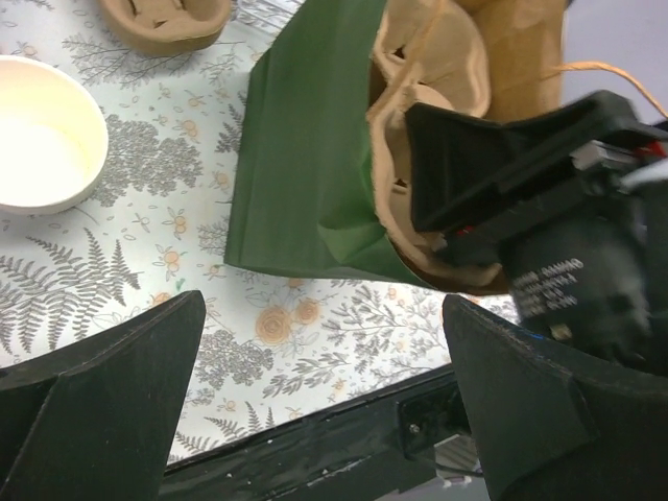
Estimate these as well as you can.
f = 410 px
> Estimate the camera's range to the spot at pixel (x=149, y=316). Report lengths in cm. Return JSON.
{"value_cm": 11.5}
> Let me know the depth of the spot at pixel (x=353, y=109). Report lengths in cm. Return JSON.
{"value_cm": 20.4}
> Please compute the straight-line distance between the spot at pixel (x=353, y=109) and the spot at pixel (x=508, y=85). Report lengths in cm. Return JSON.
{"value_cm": 13.9}
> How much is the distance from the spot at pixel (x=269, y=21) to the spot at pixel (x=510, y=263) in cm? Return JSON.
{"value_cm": 40.1}
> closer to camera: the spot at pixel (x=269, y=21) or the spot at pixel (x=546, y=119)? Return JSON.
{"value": "spot at pixel (x=546, y=119)"}
